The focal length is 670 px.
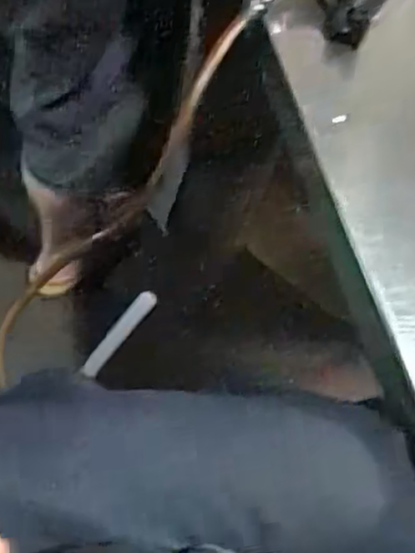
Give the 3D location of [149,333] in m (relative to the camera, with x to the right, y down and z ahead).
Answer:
(-0.043, 0.042, 0.487)

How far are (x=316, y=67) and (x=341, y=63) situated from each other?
0.018m

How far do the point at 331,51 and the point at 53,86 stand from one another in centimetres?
28.8

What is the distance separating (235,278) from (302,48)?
19.5 centimetres

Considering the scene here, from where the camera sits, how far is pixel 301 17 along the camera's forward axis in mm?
538

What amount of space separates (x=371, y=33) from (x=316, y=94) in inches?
2.39

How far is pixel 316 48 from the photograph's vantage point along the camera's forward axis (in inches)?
20.97

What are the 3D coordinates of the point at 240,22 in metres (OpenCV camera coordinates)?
(0.023, -0.188, 0.509)

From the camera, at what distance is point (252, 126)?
509mm

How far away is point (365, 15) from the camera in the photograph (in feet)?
1.698

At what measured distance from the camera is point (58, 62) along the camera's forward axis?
64.7cm

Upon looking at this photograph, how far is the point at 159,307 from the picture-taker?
19.25 inches

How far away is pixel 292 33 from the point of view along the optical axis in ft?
1.775

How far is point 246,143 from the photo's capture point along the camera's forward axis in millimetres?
506

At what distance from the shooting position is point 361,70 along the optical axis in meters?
0.517

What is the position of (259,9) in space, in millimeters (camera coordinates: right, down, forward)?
(37, -200, 516)
